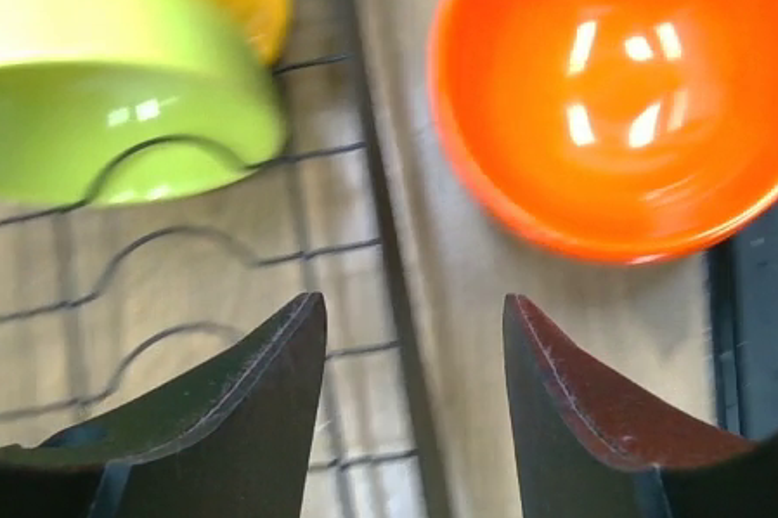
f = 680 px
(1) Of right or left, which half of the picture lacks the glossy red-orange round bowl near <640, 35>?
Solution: Left
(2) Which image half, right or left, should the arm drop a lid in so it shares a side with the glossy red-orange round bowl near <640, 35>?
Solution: Right
